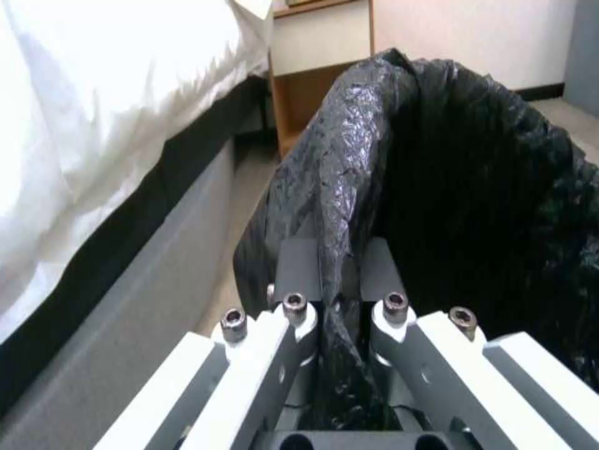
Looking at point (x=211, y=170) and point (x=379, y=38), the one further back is point (x=379, y=38).
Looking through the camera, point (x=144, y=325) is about 51.2 cm away.
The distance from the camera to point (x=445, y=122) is 17.7 cm.
